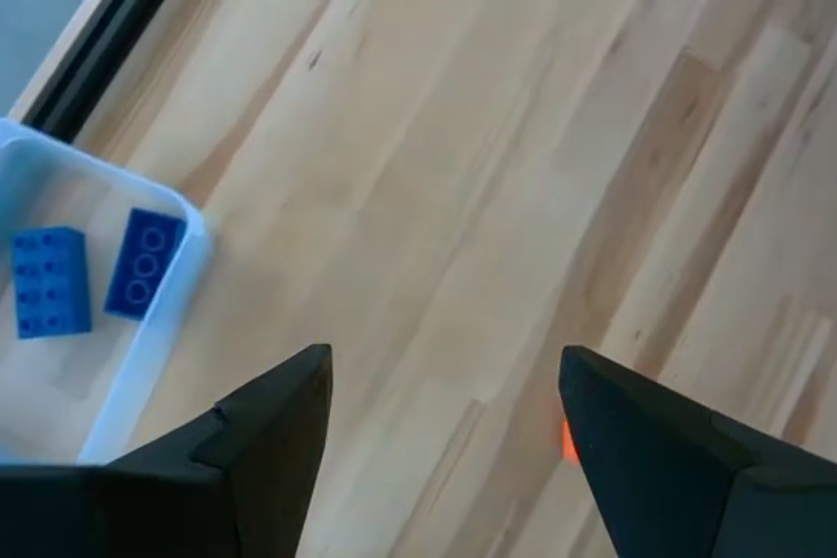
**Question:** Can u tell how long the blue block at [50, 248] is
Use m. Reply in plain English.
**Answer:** End to end, the blue block at [50, 248] spans about 0.063 m.

